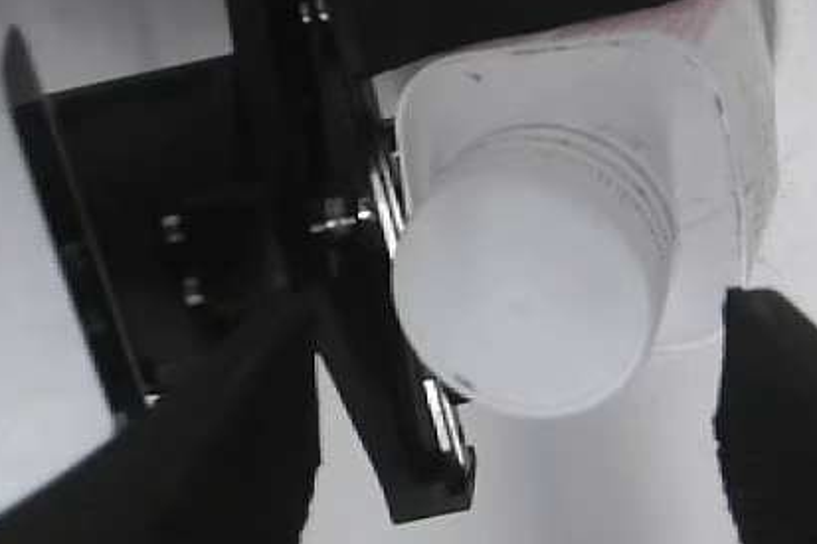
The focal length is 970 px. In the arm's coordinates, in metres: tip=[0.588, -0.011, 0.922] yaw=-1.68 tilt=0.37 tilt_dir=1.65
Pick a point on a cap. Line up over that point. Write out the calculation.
Cap: at (521, 285)
Spot straight below the gripper: (570, 271)
Gap right in the picture ~ -0.008 m
Gap up in the picture ~ -0.004 m
Picture right, in the arm's axes = (cos(yaw), sin(yaw)) = (cos(-1.68), sin(-1.68)) = (-0.109, -0.994)
Picture up, in the arm's axes = (-sin(yaw), cos(yaw)) = (0.994, -0.109)
Move = gap right * picture right + gap up * picture up = -0.008 * (-0.109, -0.994) + (-0.004) * (0.994, -0.109) = (-0.003, 0.008) m
Goal = tip + move = (0.588, -0.011) + (-0.003, 0.008) = (0.585, -0.003) m
Length of the move = sqrt((-0.003)**2 + 0.008**2) = 0.009 m
Lined up already (within 0.02 m)? 0.009 < 0.02, so yes
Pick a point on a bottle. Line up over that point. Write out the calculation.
Bottle: at (691, 129)
Spot straight below the gripper: (570, 271)
Gap right in the picture ~ 0.010 m
Gap up in the picture ~ 0.009 m
Picture right, in the arm's axes = (cos(yaw), sin(yaw)) = (cos(-1.68), sin(-1.68)) = (-0.109, -0.994)
Picture up, in the arm's axes = (-sin(yaw), cos(yaw)) = (0.994, -0.109)
Move = gap right * picture right + gap up * picture up = 0.010 * (-0.109, -0.994) + 0.009 * (0.994, -0.109) = (0.008, -0.011) m
Goal = tip + move = (0.588, -0.011) + (0.008, -0.011) = (0.596, -0.022) m
Length of the move = sqrt(0.008**2 + (-0.011)**2) = 0.014 m
Lined up already (within 0.02 m)? 0.014 < 0.02, so yes
